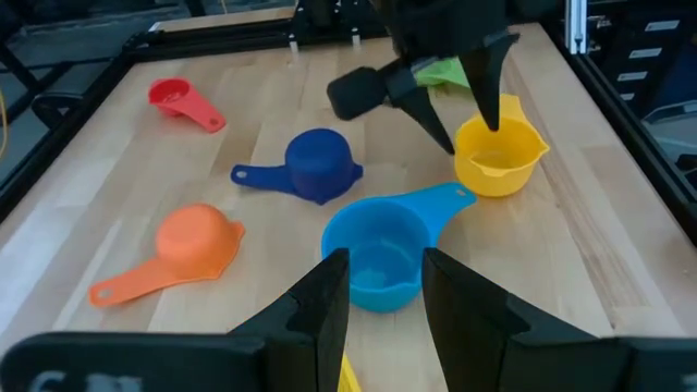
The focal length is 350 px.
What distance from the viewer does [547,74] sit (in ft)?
1.571

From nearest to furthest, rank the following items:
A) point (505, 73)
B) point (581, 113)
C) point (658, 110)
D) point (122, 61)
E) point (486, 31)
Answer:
1. point (486, 31)
2. point (581, 113)
3. point (505, 73)
4. point (122, 61)
5. point (658, 110)

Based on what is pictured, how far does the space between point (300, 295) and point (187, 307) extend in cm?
28.7

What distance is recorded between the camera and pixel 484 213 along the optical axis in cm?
34.1

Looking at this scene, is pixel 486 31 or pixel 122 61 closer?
pixel 486 31

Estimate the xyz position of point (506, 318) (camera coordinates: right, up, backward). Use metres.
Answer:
(0.028, -0.021, -0.063)

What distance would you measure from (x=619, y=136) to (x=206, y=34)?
67.5 cm

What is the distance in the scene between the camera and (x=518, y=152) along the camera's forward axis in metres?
0.355

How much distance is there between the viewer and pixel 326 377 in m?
0.067

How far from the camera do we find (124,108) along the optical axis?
1.814 feet

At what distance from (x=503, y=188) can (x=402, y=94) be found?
5.60 inches

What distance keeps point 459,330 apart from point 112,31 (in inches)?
163.29

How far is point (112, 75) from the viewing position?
1.989 ft

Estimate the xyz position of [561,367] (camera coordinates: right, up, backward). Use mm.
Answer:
(27, -22, -45)

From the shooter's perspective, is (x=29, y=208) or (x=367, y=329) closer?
(x=367, y=329)

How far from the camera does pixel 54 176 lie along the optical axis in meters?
0.460

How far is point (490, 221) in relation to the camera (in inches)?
13.17

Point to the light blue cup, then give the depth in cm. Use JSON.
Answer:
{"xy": [376, 249], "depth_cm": 31.9}
